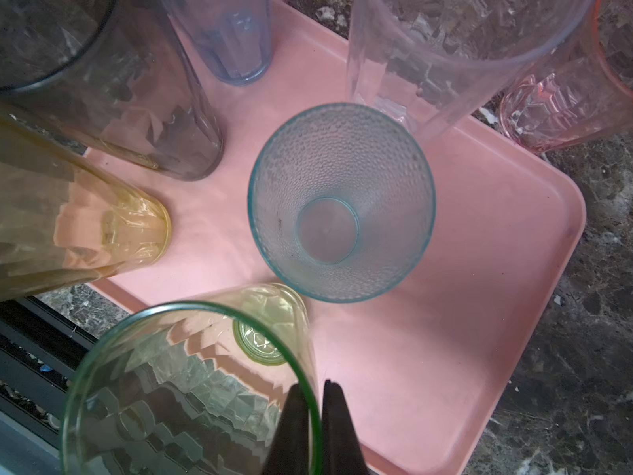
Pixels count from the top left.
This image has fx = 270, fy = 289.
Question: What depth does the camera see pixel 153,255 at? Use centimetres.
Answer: 20.6 centimetres

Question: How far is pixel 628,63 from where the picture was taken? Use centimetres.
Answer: 24.6 centimetres

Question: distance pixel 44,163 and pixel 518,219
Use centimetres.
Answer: 31.1 centimetres

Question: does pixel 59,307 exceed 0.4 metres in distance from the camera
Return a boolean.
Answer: false

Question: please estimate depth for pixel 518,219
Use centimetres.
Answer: 23.1 centimetres

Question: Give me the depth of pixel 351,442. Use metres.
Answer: 0.064 metres

